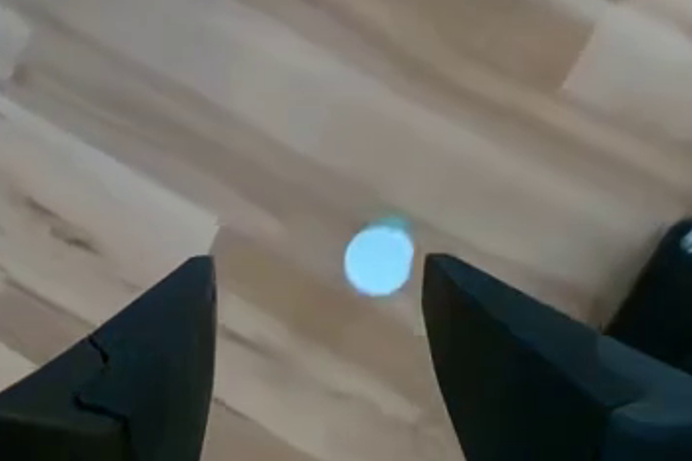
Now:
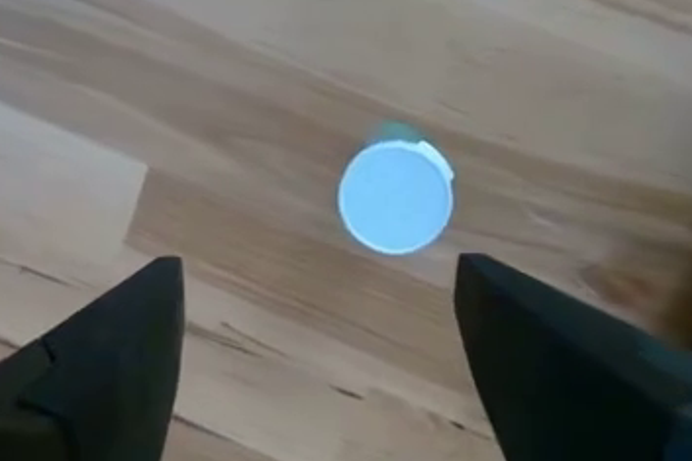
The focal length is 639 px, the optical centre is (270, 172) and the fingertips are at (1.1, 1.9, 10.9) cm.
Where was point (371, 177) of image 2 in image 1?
[366, 247]
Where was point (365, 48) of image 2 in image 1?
[373, 162]
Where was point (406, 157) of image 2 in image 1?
[388, 239]
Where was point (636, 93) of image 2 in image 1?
[546, 212]
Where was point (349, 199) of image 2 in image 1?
[351, 259]
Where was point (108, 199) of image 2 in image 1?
[192, 241]
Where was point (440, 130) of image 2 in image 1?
[417, 220]
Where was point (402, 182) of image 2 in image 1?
[385, 253]
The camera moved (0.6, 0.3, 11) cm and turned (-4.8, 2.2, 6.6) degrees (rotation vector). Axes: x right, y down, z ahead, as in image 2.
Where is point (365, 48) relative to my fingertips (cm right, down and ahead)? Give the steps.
In image 1: (373, 162)
Lens distortion: small
Corrected for the turn = (373, 162) rotated by (4.8, -2.2, -6.6) degrees = (344, 98)
Disparity in y = 98 - 48 = 50 px
Pixels from centre = 98 - 172 = -74 px
Depth = (focal length · move down - pixels from centre · move ahead) / disparity = (639 · 0.3 - (-74) · 11) / 50 = (191.7 - (-814)) / 50 = 1005.7 / 50 = 20.1 cm
Right of the camera = (x - centre x) · depth / focal length = (365 - 270) · 20.1 / 639 = 3.0 cm
Down from the camera = (y - centre y) · depth / focal length = (48 - 172) · 20.1 / 639 = -3.9 cm
Offset = (right, down, depth) - fingertips = (3.0, -3.9, 20.1) - (1.1, 1.9, 10.9) = (1.9, -5.8, 9.2) cm
Between the fingers? no
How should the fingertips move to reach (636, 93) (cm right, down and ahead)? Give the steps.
In image 1: (546, 212)
Lens distortion: small
Corrected for the turn = (546, 212) rotated by (4.8, -2.2, -6.6) degrees = (517, 128)
Disparity in x = 517 - 636 = -119 px
Pixels from centre = 517 - 270 = 247 px
Depth = (focal length · move right - pixels from centre · move ahead) / disparity = (639 · 0.6 - 247 · 11) / (-119) = (383.4 - 2717) / (-119) = -2333.6 / (-119) = 19.6 cm
Right of the camera = (x - centre x) · depth / focal length = (636 - 270) · 19.6 / 639 = 11.2 cm
Down from the camera = (y - centre y) · depth / focal length = (93 - 172) · 19.6 / 639 = -2.4 cm
Offset = (right, down, depth) - fingertips = (11.2, -2.4, 19.6) - (1.1, 1.9, 10.9) = (10.1, -4.3, 8.7) cm
Between the fingers? no
